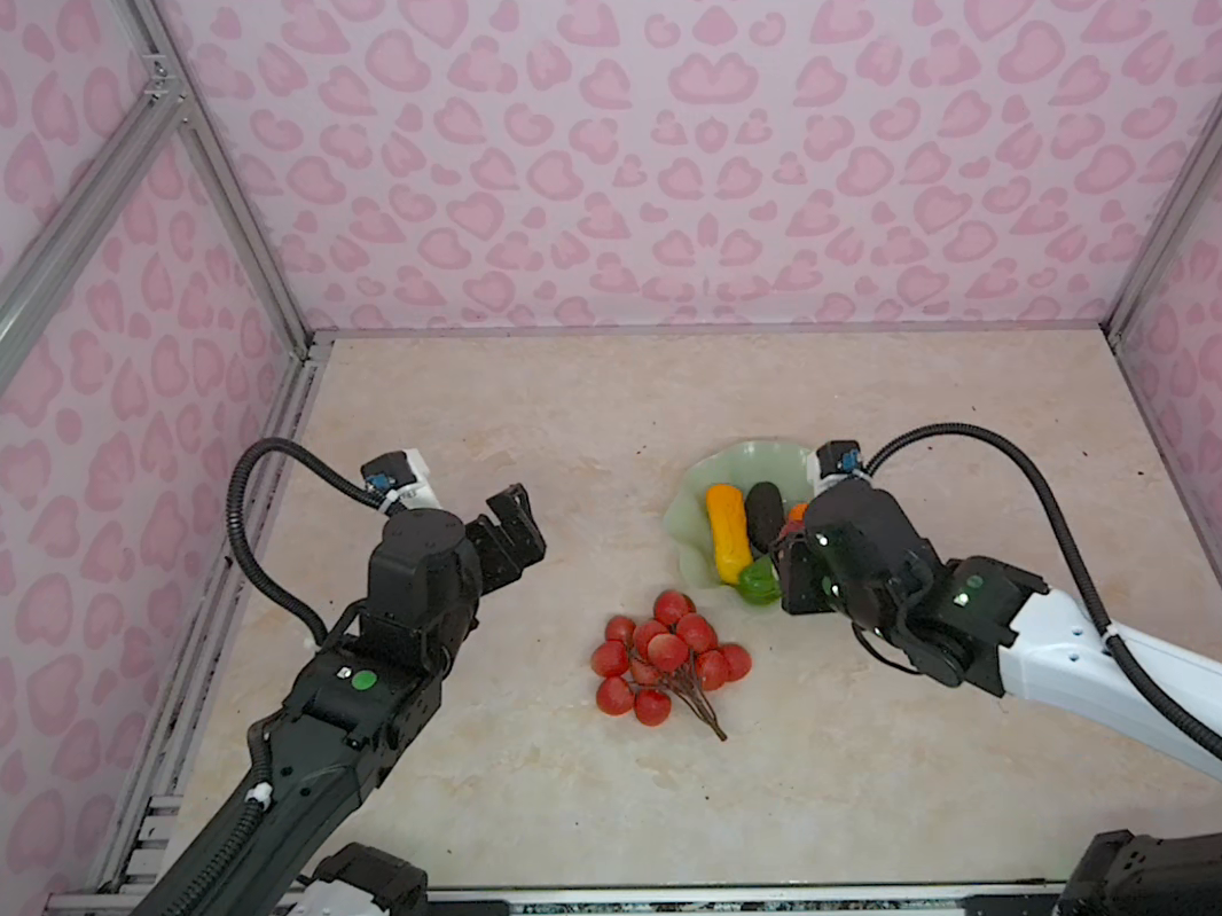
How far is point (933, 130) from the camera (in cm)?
103.5
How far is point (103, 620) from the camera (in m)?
0.86
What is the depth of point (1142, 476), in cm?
107.6
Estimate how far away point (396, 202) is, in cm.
110.4
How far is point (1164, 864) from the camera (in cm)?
60.0
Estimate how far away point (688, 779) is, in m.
0.84
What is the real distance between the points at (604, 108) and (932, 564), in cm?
66.1
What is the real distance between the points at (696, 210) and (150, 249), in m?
0.64
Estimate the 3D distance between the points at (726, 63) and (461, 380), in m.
0.55
